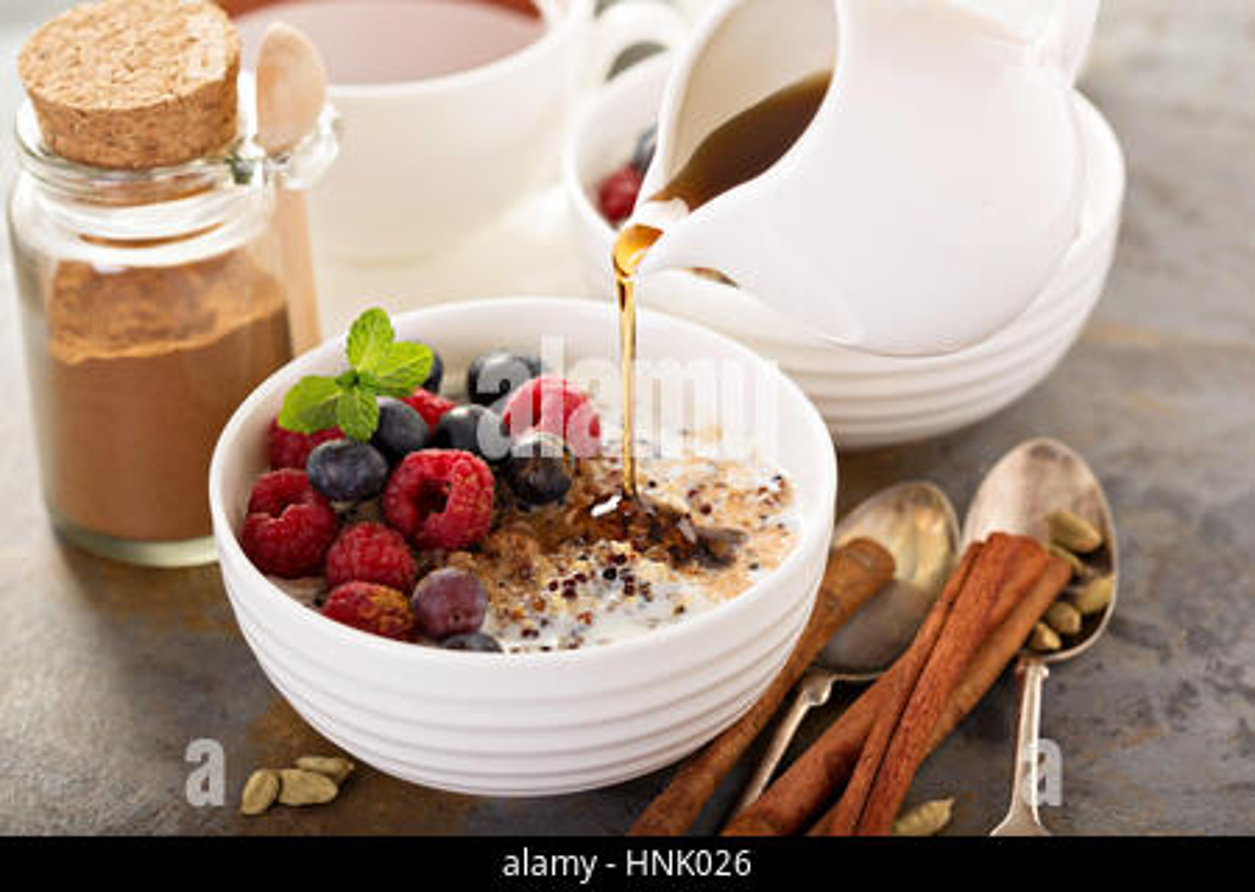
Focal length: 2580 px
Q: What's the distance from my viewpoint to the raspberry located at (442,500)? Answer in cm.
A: 55.3 cm.
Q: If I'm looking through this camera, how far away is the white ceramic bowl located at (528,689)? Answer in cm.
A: 50.0 cm.
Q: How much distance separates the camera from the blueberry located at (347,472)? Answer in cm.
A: 55.0 cm.
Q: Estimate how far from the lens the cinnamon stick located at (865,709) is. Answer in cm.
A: 55.0 cm.
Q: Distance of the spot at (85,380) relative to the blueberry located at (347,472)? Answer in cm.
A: 7.5 cm.
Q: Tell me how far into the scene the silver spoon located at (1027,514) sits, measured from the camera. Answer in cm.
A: 61.8 cm.
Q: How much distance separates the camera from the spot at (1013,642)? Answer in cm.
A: 57.4 cm.
